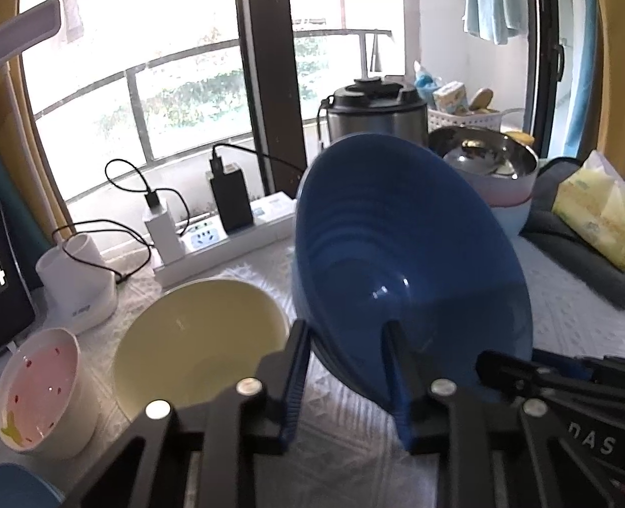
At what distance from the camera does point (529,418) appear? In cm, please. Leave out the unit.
5.7

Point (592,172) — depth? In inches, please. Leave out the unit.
8.7

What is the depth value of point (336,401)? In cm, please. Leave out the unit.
19.2

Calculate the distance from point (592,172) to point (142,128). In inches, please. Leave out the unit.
77.4

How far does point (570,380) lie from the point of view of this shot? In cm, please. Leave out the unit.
8.5

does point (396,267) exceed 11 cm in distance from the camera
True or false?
True

